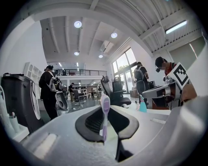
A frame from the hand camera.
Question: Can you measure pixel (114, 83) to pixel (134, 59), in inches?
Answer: Roughly 156.4 inches.

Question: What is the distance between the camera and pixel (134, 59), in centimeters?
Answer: Its depth is about 379.6 centimeters.

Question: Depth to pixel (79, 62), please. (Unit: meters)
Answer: 6.004 meters or so.

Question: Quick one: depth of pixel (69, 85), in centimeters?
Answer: 477.0 centimeters.

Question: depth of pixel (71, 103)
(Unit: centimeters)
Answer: Looks like 311.2 centimeters.

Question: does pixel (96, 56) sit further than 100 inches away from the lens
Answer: yep

